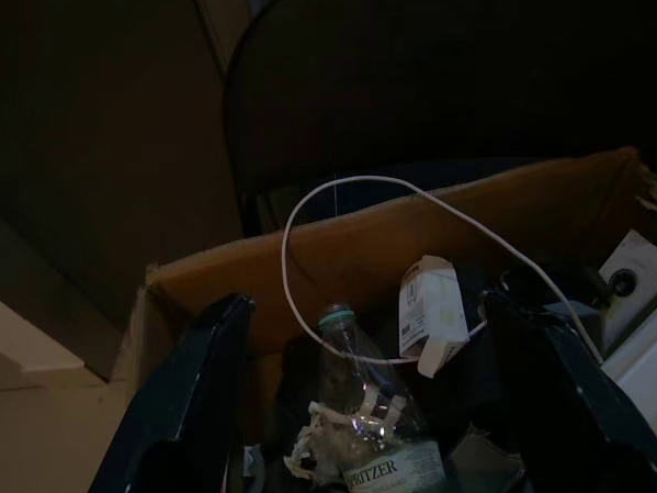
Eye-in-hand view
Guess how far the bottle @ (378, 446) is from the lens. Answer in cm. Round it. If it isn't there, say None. approx. 32 cm
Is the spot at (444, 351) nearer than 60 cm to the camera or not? yes
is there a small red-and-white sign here no
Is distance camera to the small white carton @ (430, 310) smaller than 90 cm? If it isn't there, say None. yes
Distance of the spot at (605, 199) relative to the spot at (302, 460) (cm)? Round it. approx. 36 cm
